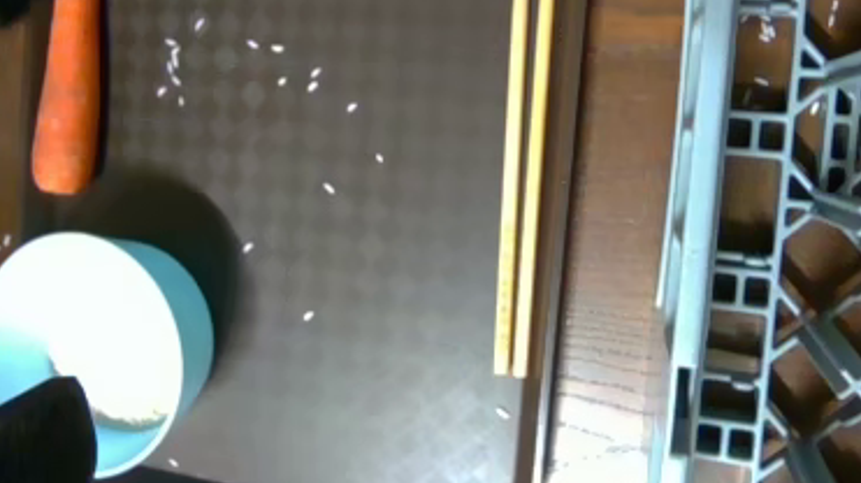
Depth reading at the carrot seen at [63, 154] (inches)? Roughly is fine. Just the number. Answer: 15
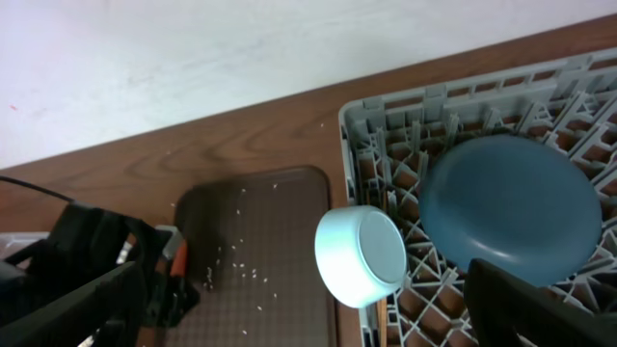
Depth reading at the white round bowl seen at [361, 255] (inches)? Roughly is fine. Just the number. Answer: 13
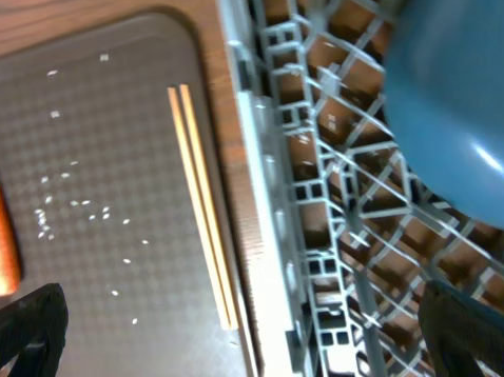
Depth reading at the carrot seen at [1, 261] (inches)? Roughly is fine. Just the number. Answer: 15
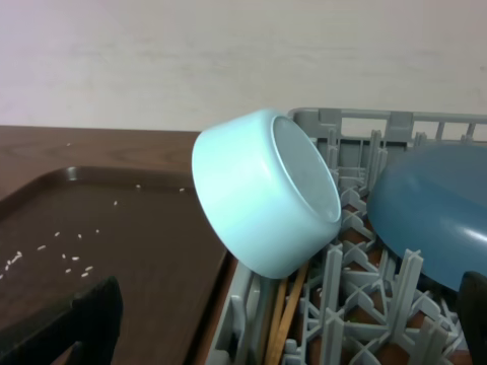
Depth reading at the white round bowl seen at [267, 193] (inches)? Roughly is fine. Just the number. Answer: 7
